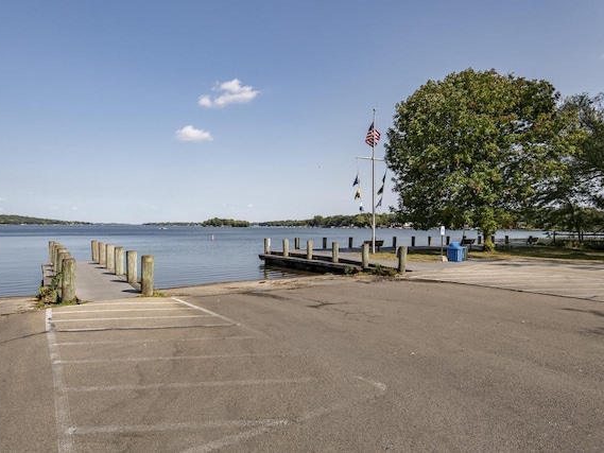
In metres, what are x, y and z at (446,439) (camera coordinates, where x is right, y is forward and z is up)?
(1.27, 3.58, -1.88)

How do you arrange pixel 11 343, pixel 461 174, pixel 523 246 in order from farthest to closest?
pixel 523 246 → pixel 461 174 → pixel 11 343

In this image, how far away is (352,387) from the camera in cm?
481

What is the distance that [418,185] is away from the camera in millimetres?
26989

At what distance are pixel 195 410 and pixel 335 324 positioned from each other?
4.30 metres

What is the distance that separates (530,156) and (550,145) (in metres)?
1.87

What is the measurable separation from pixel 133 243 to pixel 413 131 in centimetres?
5743

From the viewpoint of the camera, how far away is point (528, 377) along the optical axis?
5.09 metres

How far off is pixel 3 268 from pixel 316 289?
26016 millimetres

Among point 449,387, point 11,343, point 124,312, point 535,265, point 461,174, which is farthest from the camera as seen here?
point 461,174

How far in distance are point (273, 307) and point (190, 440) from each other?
21.4 feet

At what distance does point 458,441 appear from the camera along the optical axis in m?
3.55

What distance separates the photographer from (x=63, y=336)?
7151mm

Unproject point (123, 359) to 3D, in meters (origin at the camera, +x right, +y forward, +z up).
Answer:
(-2.58, 5.94, -1.92)

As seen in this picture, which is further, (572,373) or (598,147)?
(598,147)

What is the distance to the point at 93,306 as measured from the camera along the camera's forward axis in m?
10.2

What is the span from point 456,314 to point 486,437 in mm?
5583

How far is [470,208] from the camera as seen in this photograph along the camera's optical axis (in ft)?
85.8

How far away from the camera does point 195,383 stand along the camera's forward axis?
5011 millimetres

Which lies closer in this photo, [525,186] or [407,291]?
[407,291]

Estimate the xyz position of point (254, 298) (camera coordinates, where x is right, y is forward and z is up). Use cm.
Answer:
(-134, 1153, -204)

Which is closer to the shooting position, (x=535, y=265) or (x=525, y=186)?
(x=535, y=265)

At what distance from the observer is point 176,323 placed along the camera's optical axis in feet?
27.2
